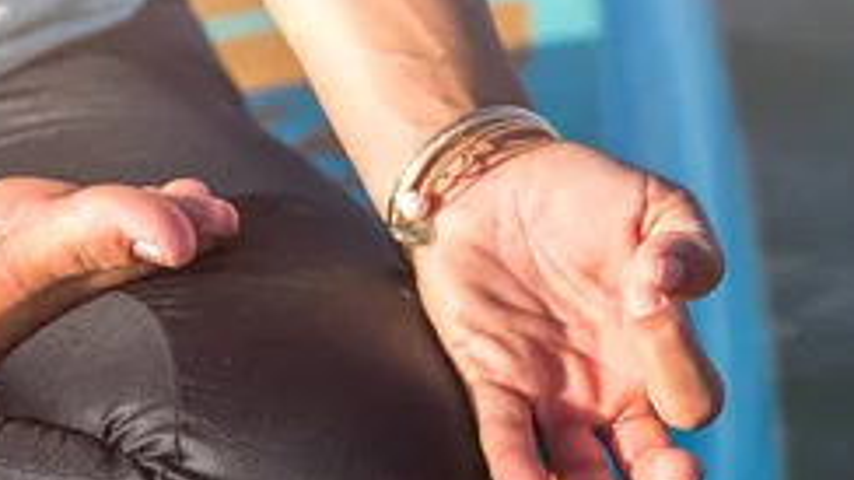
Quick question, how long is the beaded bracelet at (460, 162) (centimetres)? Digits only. 6
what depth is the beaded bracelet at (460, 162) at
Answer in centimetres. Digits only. 126
